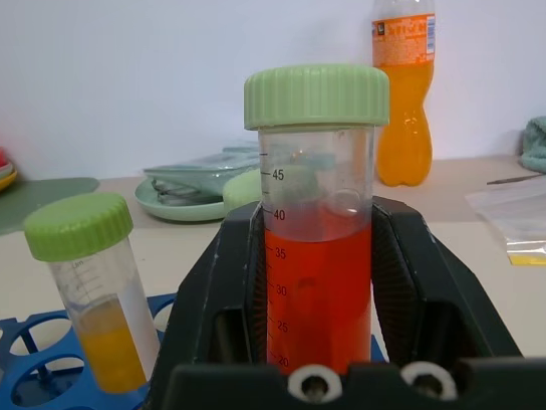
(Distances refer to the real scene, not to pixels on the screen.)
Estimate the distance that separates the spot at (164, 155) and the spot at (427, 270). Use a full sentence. The 3D distance between the spot at (164, 155) and the spot at (427, 270) comes to 569 millimetres.
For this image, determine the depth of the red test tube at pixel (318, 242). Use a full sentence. The z-distance from the camera to the red test tube at pixel (318, 242) is 85 millimetres.
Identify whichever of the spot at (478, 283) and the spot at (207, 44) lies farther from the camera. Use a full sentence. Checking the spot at (478, 283) against the spot at (207, 44), the farther from the camera turns out to be the spot at (207, 44).
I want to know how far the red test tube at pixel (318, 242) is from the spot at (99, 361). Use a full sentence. The distance of the red test tube at pixel (318, 242) from the spot at (99, 361) is about 106 millimetres.
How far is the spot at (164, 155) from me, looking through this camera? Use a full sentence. From where the picture was taken, the spot at (164, 155) is about 598 millimetres away.
